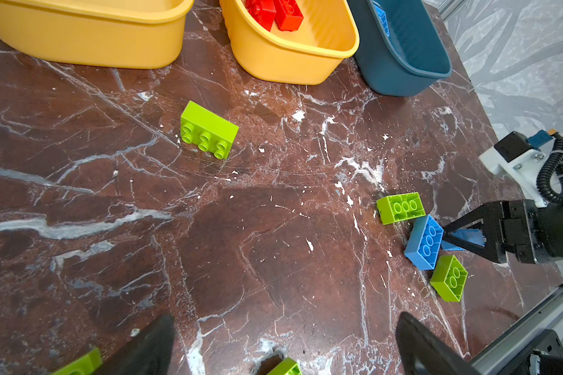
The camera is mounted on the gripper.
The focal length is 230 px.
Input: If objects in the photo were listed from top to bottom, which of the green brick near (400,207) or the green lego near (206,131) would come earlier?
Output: The green lego
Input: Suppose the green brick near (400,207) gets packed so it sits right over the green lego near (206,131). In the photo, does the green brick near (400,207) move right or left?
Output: Left
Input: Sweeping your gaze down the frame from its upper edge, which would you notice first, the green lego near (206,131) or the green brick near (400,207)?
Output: The green lego
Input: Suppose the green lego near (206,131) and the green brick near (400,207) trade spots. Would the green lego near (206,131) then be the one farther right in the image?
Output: Yes
